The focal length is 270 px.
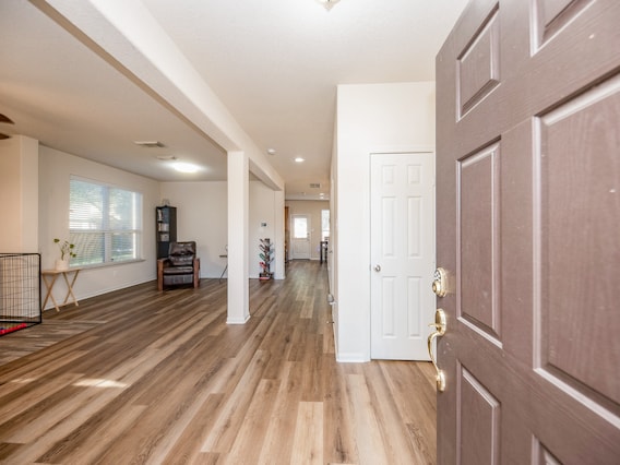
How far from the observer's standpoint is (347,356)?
252 centimetres

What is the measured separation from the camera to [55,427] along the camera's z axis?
1697mm

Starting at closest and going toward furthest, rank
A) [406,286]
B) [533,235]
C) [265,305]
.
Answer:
[533,235] < [406,286] < [265,305]

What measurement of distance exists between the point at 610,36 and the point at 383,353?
8.63ft

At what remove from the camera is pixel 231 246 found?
369 centimetres

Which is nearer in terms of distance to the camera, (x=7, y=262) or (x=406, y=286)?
(x=406, y=286)

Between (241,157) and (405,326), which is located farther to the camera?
(241,157)

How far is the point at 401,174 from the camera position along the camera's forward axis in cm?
252

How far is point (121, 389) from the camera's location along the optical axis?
2108 mm

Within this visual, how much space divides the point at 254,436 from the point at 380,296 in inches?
59.7

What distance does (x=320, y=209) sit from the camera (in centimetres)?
1116

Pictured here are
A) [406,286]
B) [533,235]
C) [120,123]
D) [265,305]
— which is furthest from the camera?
[265,305]

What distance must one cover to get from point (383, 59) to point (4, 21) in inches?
104

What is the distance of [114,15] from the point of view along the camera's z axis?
1.45 m

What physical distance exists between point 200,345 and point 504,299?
9.92 ft

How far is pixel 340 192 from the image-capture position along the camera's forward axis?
2556mm

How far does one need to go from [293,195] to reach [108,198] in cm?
568

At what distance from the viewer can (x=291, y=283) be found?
6.50 meters

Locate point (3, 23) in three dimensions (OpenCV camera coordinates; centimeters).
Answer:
(-202, -138, 179)

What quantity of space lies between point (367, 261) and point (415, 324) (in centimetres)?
76

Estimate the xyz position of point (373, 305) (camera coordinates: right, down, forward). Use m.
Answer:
(0.62, 0.70, 2.56)

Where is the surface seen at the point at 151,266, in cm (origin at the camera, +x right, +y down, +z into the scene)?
(-403, 87, 683)

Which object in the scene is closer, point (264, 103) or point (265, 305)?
point (264, 103)
